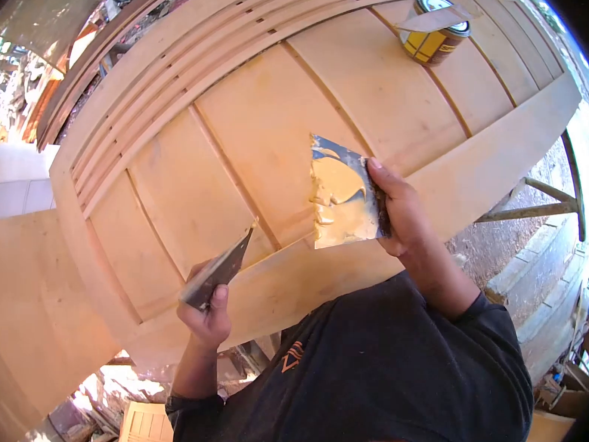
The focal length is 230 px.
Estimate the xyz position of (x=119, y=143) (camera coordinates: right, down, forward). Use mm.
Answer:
(-405, -188, 402)

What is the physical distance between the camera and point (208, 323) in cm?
24.0

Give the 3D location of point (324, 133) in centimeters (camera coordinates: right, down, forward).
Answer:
(5.2, -14.7, 36.8)

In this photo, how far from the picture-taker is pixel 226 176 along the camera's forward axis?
15.43 inches

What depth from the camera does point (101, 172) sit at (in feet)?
1.346

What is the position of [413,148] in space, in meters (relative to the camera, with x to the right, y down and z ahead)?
(0.206, -0.126, 0.347)

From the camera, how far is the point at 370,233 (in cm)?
23.1

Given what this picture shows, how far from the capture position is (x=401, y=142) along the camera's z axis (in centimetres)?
34.9

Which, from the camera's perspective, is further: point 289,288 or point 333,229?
point 289,288

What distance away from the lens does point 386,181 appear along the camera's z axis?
9.17 inches

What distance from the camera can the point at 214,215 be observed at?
0.403 m

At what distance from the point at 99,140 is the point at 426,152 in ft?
2.400

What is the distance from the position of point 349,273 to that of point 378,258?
0.053 meters

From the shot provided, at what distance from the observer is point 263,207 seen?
394 millimetres

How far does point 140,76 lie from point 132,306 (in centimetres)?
57.0

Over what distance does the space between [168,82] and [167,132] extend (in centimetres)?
12.0

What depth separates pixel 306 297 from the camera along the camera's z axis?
382 mm

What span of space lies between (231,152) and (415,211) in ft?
1.028

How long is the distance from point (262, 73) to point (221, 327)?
1.378ft
